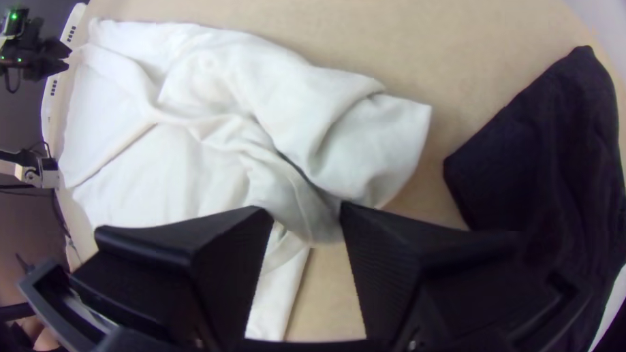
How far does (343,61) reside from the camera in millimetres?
135

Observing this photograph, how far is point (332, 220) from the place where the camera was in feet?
0.38

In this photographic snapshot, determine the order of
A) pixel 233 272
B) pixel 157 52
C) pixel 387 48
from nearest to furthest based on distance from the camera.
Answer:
pixel 233 272, pixel 387 48, pixel 157 52

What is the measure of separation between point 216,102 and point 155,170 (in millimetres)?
108

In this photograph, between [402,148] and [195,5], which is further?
[195,5]

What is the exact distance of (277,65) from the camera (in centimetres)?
11.6

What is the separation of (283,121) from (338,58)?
64 mm

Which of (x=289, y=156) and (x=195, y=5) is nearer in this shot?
(x=289, y=156)

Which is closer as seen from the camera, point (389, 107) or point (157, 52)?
point (389, 107)

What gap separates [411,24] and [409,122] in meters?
0.08

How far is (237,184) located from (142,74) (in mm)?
140

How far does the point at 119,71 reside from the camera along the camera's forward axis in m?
0.19

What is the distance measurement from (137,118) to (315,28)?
0.20 metres

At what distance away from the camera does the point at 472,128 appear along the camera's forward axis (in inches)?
4.62

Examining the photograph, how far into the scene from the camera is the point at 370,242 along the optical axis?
0.236 ft

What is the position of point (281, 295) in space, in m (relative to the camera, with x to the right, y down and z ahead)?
(-0.023, 0.091, 0.161)

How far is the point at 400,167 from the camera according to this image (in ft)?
0.34

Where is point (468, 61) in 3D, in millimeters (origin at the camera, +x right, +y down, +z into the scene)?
(102, -70, 113)

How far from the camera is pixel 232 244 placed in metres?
0.06

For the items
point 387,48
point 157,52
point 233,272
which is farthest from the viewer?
point 157,52

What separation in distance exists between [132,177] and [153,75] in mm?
116

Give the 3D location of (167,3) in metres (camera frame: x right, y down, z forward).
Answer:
(-0.171, -0.193, 0.175)

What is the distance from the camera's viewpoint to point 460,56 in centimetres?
11.4
